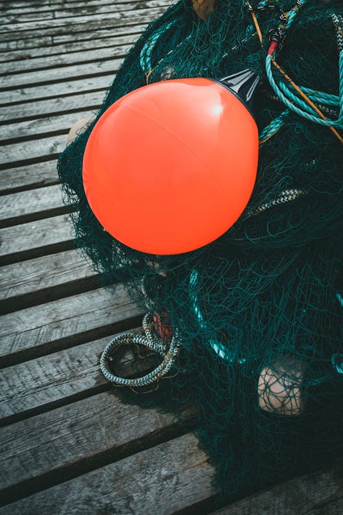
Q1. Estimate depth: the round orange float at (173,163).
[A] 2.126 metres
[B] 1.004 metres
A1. B

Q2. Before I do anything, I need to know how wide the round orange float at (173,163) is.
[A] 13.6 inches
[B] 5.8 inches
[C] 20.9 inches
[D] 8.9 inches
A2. A

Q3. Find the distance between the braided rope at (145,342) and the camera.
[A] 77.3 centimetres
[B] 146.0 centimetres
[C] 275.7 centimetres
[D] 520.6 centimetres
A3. B

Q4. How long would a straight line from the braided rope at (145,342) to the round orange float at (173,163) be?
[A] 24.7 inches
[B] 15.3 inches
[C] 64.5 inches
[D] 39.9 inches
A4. A

